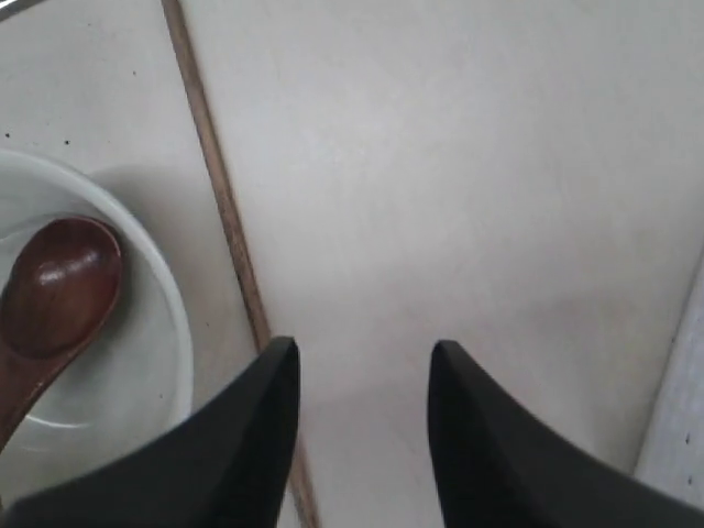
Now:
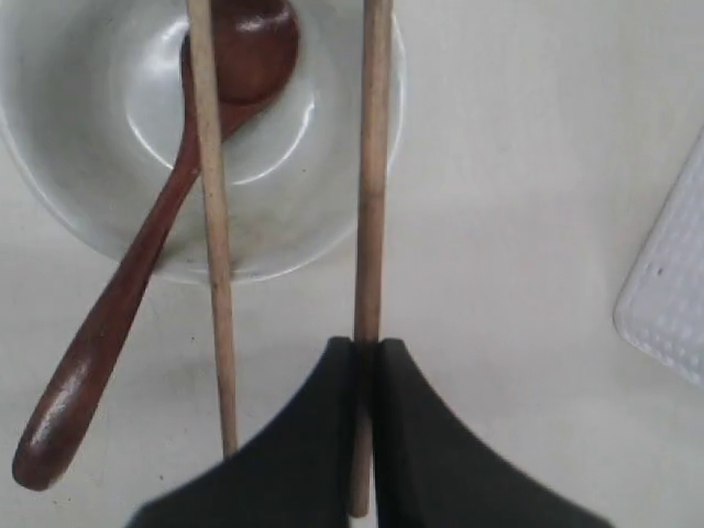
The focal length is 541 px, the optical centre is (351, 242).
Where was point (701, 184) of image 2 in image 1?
out of view
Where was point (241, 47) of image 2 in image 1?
[42, 297]
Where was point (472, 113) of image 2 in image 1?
[357, 289]
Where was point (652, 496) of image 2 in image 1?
out of view
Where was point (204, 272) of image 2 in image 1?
out of view
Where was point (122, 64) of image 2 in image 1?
out of view
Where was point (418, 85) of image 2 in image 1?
[284, 271]
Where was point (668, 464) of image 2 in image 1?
out of view
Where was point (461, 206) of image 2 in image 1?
[369, 399]
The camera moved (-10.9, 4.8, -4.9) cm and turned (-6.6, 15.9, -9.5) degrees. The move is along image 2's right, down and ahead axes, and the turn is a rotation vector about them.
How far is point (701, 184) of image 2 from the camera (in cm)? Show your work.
Match in image 1: out of view, so can't triangulate
Estimated depth ≈ 26.8 cm
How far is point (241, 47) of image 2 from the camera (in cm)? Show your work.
Match in image 1: (42, 297)
Lens distortion: small
Corrected for the turn = (42, 297) rotated by (6.6, -15.9, 9.5) degrees = (-203, 161)
Shift in x = -203 - 241 = -444 px
Pixels from centre = -203 - 351 = -554 px
Depth = (focal length · move right - pixels from centre · move ahead) / shift = (541 · (-10.9) - (-554) · (-4.9)) / (-444) = (-5896.9 - 2714.6) / (-444) = -8611.5 / (-444) = 19.4 cm
